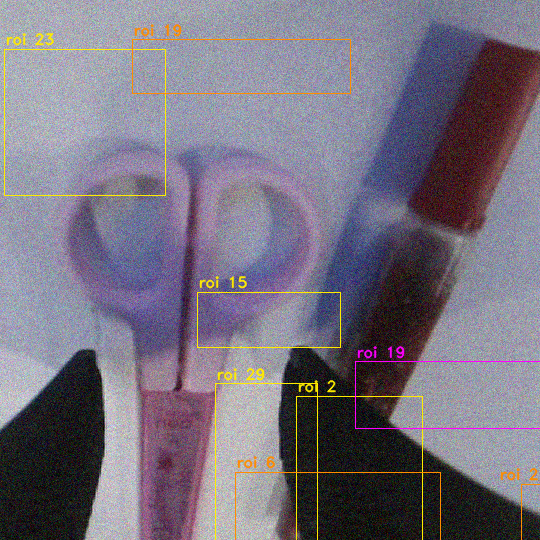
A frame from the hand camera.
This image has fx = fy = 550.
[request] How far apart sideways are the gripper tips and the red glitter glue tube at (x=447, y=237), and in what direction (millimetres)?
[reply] 48 millimeters right.
